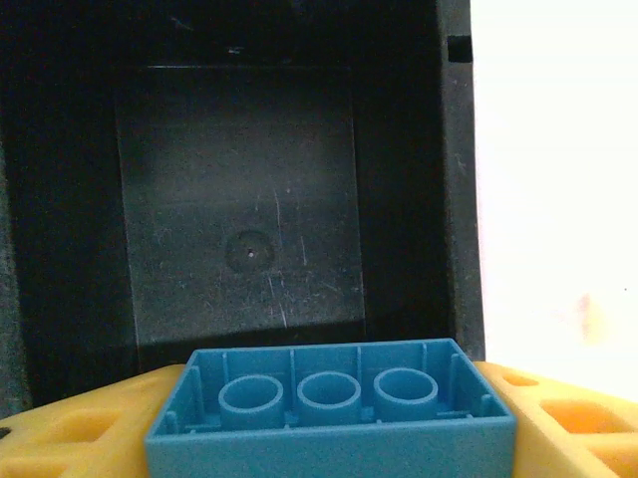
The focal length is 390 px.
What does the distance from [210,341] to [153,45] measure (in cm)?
11.5

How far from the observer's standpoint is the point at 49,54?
10.3 centimetres

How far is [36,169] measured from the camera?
0.094m

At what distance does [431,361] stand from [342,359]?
0.022 m

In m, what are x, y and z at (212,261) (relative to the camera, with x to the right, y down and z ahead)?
(-0.046, 0.009, 0.162)

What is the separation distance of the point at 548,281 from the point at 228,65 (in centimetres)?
18.3

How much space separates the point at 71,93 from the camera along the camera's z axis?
0.377 ft

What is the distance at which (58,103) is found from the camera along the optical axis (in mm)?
107

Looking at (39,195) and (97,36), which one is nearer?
(39,195)

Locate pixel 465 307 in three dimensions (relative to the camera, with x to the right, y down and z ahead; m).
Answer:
(0.039, 0.018, 0.105)

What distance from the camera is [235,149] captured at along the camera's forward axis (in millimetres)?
162

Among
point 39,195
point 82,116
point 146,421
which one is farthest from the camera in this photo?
point 82,116

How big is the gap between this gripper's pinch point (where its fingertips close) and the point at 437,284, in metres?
0.042

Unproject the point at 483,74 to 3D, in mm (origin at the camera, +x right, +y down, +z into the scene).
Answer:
(77, -79, 183)

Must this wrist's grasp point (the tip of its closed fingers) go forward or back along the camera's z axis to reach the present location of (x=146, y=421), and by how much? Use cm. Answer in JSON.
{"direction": "back", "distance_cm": 2.7}

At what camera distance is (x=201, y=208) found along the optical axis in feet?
0.526

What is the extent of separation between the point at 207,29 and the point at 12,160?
2.90 inches

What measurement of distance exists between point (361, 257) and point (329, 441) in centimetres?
10.7

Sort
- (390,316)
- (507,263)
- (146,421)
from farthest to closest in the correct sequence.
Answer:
1. (507,263)
2. (390,316)
3. (146,421)

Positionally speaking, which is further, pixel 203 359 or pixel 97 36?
pixel 97 36

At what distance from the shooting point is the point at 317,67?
164 millimetres

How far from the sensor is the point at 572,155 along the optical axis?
0.194 m

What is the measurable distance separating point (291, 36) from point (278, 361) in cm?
10.9

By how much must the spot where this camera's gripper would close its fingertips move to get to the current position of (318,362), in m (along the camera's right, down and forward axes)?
(-0.003, -0.003, 0.006)

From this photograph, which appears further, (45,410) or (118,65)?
(118,65)

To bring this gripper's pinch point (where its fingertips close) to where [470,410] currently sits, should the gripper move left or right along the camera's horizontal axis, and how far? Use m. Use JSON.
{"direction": "right", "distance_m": 0.029}

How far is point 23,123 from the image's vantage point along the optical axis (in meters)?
0.090
